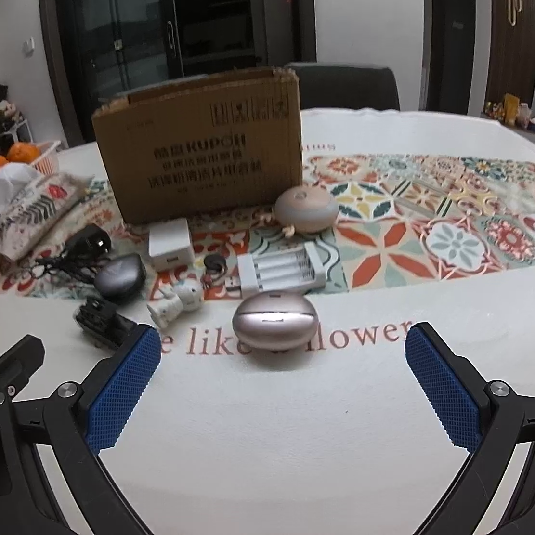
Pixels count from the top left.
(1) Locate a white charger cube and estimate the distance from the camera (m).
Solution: (169, 242), 0.285 m
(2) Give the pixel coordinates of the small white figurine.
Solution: (175, 301)
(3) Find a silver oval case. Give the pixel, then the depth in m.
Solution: (275, 326), 0.198 m
